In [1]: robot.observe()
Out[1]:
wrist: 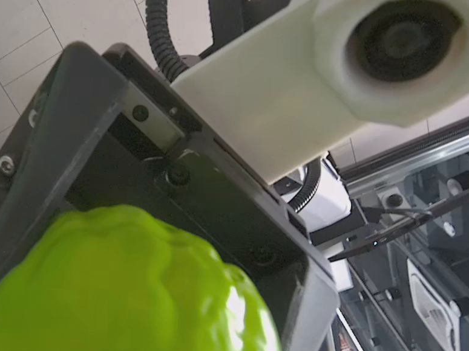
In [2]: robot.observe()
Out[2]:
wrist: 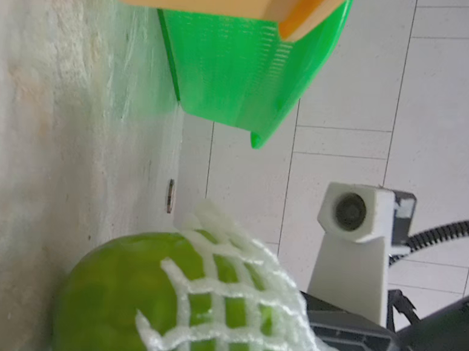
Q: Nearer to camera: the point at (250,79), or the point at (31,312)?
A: The point at (31,312)
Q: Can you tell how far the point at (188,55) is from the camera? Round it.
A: 0.30m
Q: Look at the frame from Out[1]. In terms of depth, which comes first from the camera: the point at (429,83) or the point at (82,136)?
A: The point at (82,136)
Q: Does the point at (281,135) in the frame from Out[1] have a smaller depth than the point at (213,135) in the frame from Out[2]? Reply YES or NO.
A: YES
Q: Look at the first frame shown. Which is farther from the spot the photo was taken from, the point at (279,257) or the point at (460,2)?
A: The point at (279,257)
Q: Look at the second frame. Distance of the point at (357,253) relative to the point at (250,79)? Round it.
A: 0.13m
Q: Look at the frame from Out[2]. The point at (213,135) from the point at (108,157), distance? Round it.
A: 0.49m
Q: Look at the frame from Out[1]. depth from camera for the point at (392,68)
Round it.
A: 0.13m
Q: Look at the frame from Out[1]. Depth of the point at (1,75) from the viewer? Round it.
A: 0.60m
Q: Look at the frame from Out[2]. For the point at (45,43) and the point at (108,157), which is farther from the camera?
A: The point at (108,157)
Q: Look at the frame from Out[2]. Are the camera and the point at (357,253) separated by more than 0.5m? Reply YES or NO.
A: NO
